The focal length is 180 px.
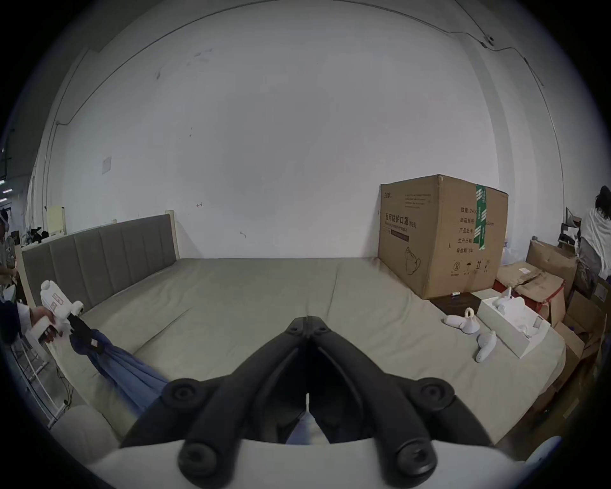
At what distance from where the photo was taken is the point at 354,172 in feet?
3.577

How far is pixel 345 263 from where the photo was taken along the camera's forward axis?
1085 millimetres

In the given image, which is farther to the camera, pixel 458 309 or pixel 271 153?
pixel 271 153

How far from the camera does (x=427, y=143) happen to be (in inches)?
39.73

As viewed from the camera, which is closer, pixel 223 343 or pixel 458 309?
pixel 223 343

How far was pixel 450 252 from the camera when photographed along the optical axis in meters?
0.572

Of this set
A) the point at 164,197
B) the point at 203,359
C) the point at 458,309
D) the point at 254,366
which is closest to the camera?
the point at 254,366

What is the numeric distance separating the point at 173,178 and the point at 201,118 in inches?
19.72

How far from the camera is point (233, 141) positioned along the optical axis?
3.414 ft

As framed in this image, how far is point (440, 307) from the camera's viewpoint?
0.548m

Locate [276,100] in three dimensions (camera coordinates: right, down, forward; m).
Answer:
(-0.199, -0.986, 0.970)

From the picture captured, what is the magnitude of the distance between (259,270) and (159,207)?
1047 millimetres

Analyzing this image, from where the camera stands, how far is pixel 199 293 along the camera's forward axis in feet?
2.299

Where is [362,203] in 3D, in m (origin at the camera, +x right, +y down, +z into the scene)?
(0.382, -0.271, 1.140)

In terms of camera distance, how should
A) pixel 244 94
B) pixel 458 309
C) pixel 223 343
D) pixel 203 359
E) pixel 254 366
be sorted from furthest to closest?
1. pixel 244 94
2. pixel 458 309
3. pixel 223 343
4. pixel 203 359
5. pixel 254 366

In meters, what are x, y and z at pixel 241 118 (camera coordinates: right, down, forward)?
(-0.438, -0.869, 1.000)

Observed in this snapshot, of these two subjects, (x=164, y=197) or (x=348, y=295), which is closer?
(x=348, y=295)

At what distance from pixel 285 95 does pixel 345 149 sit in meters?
0.571

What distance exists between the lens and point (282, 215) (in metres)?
1.161

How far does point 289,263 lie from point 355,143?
0.895m

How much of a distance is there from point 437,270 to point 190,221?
1522 millimetres

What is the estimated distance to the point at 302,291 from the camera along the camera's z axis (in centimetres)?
74.4

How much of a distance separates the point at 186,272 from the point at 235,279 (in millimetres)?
368
